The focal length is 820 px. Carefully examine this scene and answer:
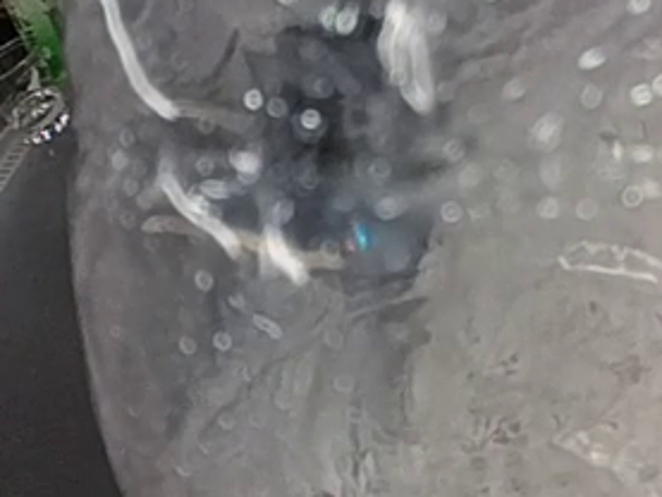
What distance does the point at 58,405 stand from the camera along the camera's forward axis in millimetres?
560

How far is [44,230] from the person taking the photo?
0.723m

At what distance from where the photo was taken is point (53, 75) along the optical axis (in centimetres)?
85.7

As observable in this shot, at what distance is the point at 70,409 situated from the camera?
0.553 meters

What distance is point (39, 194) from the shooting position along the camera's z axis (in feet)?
2.533

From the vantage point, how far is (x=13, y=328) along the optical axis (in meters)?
0.641

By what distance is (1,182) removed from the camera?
81.7 centimetres
